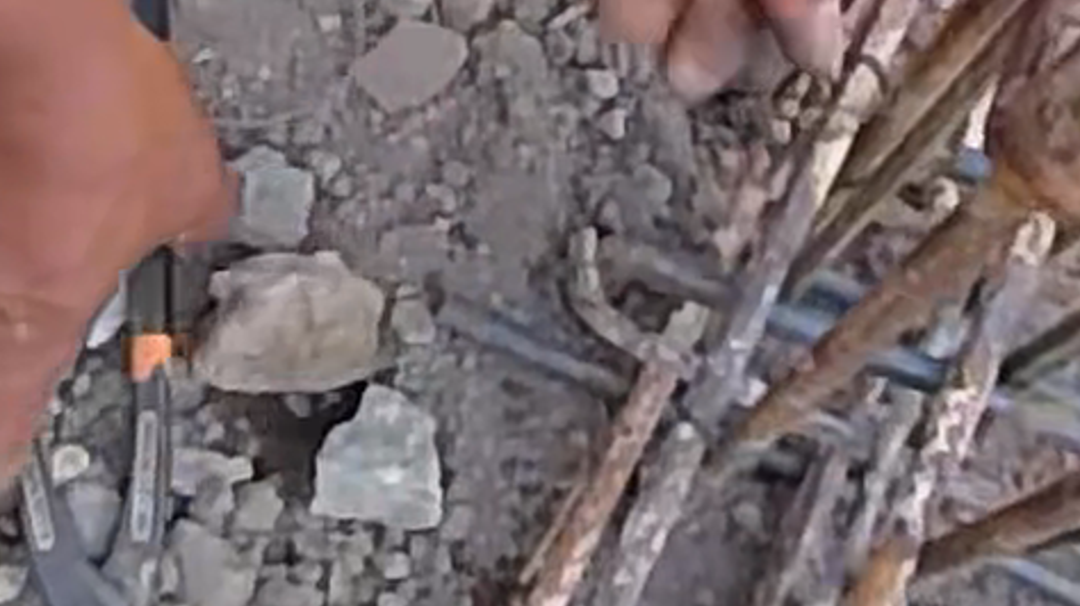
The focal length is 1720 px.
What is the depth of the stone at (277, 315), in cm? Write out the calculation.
Endpoints: (202, 324), (383, 324)
True span ≈ 5.6 cm
Span in pixels = 383 − 202 = 181 px
Depth = focal length × true span ÷ span in pixels = 1720 × 5.6 ÷ 181 = 53.2 cm
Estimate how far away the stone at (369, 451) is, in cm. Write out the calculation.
Endpoints: (377, 384), (377, 529)
True span ≈ 4.3 cm
Span in pixels = 529 − 384 = 145 px
Depth = focal length × true span ÷ span in pixels = 1720 × 4.3 ÷ 145 = 51.0 cm
